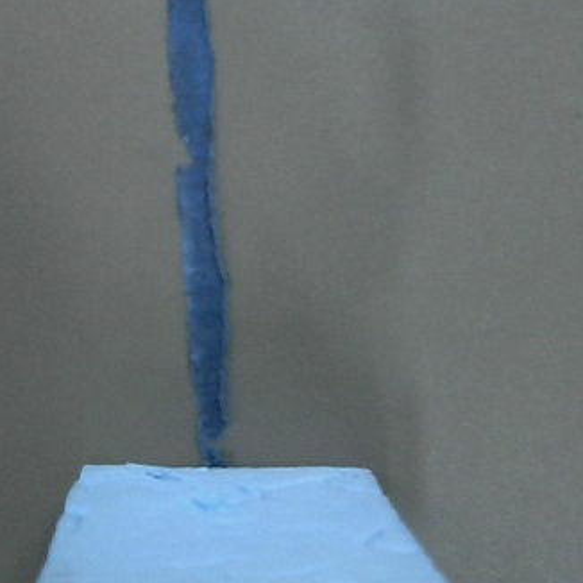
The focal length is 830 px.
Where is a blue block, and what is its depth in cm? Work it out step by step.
Position in the image: (163, 551)
Edges: (50, 552), (422, 552)
Apparent size = 422 - 50 = 372 px
True size: about 5.7 cm
Depth = focal length * true size / apparent size = 830 * 5.7 / 372 = 12.7 cm
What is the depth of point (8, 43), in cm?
17.8
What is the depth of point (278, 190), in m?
0.18
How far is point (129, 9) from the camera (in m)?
0.18
